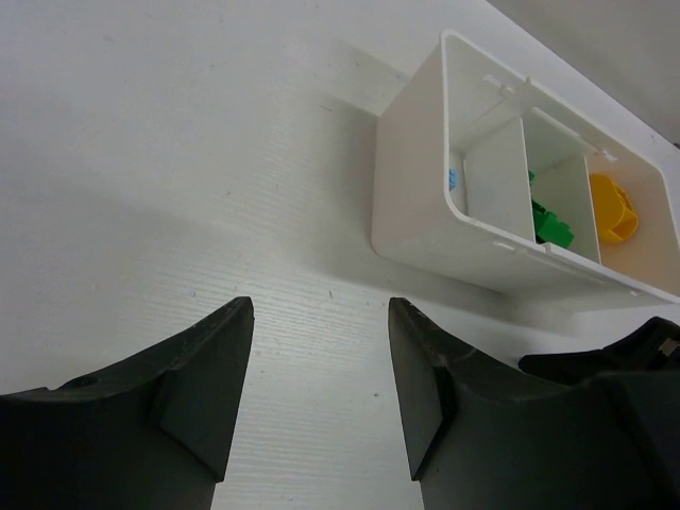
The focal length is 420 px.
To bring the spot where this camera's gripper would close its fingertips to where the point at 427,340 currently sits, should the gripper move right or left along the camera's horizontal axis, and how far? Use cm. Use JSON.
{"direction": "right", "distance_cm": 2.6}

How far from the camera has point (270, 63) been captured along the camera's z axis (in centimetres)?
30.8

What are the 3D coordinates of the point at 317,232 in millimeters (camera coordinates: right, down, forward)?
(-17, -20, 288)

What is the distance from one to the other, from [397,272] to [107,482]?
26.6 cm

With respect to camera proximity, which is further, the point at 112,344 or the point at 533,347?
the point at 533,347

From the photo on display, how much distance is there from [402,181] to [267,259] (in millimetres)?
103

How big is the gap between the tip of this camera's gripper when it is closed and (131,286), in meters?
0.127

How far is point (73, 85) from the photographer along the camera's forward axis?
0.231 metres

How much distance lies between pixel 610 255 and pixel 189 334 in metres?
0.433

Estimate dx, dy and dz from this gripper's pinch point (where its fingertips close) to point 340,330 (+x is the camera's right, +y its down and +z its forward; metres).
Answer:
(0.005, 0.030, 0.127)

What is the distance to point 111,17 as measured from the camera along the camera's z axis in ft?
0.832

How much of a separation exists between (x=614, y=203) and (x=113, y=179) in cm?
40.8

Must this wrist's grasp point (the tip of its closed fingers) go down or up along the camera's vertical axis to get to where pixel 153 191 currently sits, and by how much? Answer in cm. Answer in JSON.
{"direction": "up", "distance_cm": 5.6}

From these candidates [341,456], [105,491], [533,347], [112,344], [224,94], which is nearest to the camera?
[105,491]

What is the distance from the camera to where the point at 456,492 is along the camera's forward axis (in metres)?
0.074

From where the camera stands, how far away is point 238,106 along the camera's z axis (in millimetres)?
283

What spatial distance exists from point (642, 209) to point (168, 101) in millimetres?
425

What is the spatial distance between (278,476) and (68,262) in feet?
0.521

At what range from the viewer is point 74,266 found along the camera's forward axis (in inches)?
8.18

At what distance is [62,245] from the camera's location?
0.681 ft

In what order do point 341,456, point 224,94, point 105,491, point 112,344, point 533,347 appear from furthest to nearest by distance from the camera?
1. point 533,347
2. point 224,94
3. point 341,456
4. point 112,344
5. point 105,491

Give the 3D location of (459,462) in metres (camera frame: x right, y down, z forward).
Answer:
(0.019, 0.033, 0.067)

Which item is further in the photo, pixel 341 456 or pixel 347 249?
pixel 347 249

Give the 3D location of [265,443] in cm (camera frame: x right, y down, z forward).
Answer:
(-4.3, 10.2, 23.2)

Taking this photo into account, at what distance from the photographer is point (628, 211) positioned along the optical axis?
0.381 metres

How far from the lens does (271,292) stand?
258mm

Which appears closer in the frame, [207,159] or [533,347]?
[207,159]
